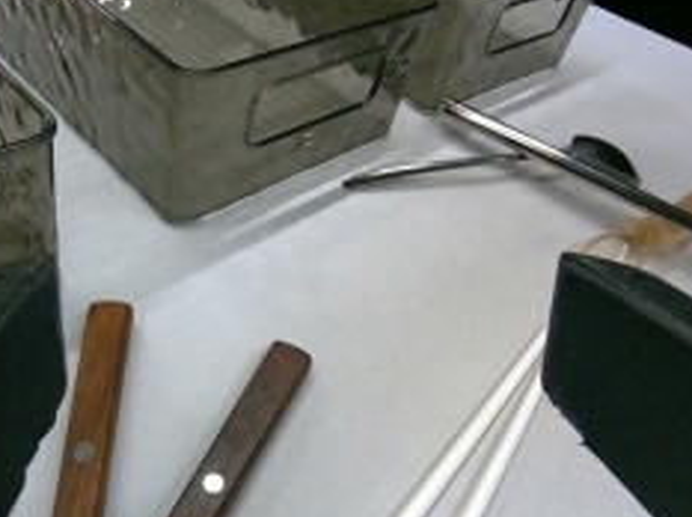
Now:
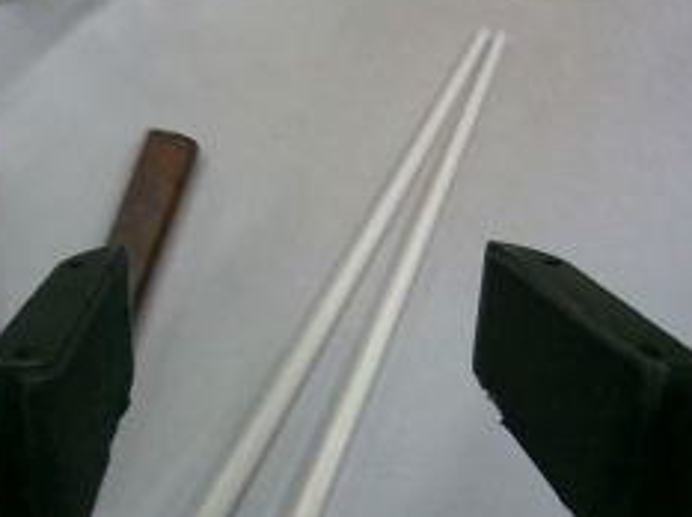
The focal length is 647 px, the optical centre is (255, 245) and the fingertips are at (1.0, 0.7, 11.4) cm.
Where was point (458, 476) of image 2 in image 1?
out of view
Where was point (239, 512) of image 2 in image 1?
out of view
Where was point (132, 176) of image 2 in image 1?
[254, 373]
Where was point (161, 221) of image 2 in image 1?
[275, 412]
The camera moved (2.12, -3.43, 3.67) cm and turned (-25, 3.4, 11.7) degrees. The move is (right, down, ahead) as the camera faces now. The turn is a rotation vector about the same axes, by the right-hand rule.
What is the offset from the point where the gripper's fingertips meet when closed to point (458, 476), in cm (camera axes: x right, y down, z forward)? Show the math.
In image 1: out of view, so can't triangulate
Depth ≈ 16.9 cm
Right of the camera = (x - centre x) · depth / focal length = (458 - 255) · 16.9 / 647 = 5.3 cm
Down from the camera = (y - centre y) · depth / focal length = (476 - 245) · 16.9 / 647 = 6.0 cm
Offset = (right, down, depth) - fingertips = (5.3, 6.0, 16.9) - (1.0, 0.7, 11.4) = (4.3, 5.3, 5.5) cm
Is that point where the fingertips would close? no
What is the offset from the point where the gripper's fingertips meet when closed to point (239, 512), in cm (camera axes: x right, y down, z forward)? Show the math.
In image 1: out of view, so can't triangulate
Depth ≈ 16.1 cm
Right of the camera = (x - centre x) · depth / focal length = (239 - 255) · 16.1 / 647 = -0.4 cm
Down from the camera = (y - centre y) · depth / focal length = (512 - 245) · 16.1 / 647 = 6.6 cm
Offset = (right, down, depth) - fingertips = (-0.4, 6.6, 16.1) - (1.0, 0.7, 11.4) = (-1.4, 5.9, 4.7) cm
Is that point where the fingertips would close? no
